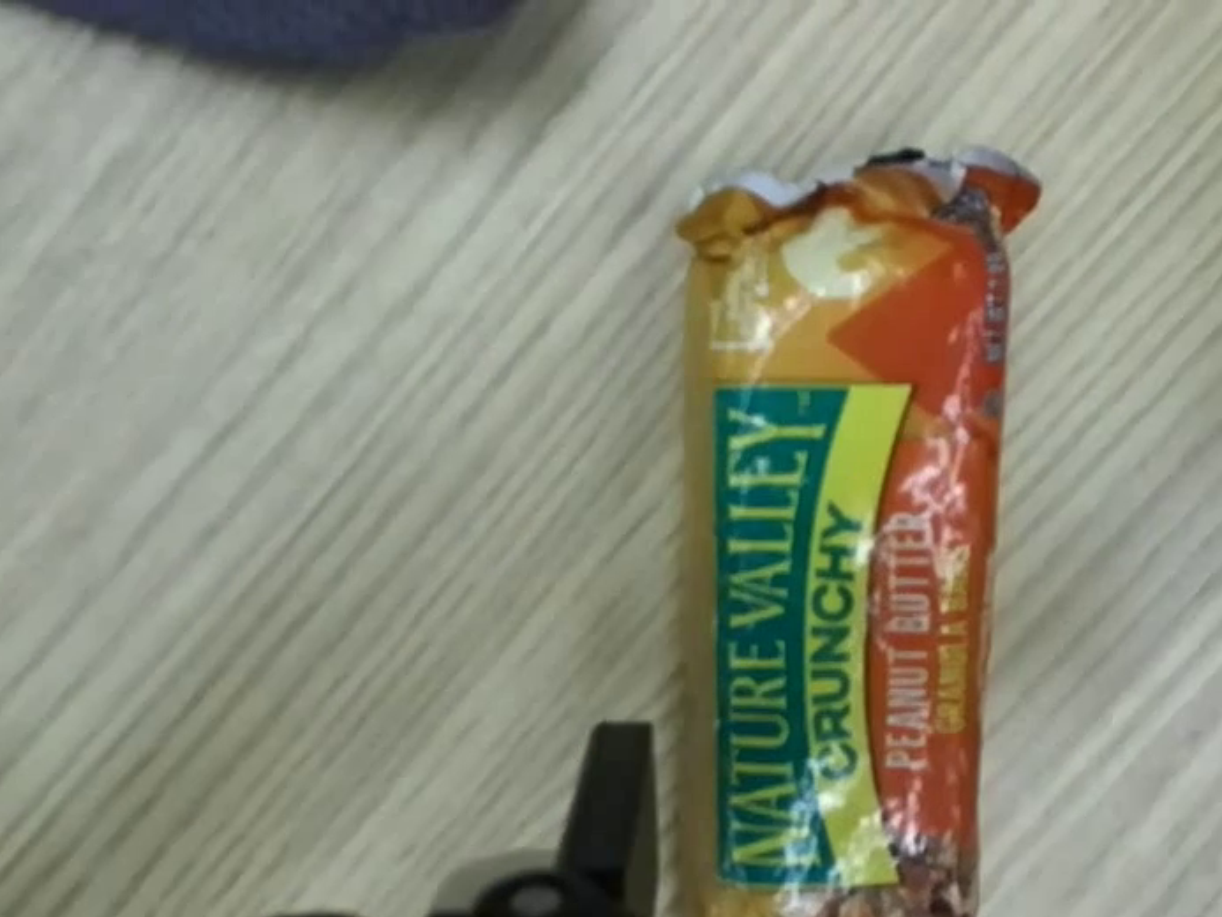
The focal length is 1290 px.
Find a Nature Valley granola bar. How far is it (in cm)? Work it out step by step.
Pixel: (836, 528)
Edge pixels: (684, 581), (987, 600)
Apparent size = sqrt((987 - 684)**2 + (600 - 581)**2) = 304 px
Actual size ~ 4.0 cm
Depth = focal length * actual size / apparent size = 1290 * 4.0 / 304 = 17.0 cm
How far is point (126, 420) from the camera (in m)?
0.18
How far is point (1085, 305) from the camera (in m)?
0.19
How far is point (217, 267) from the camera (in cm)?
17.5
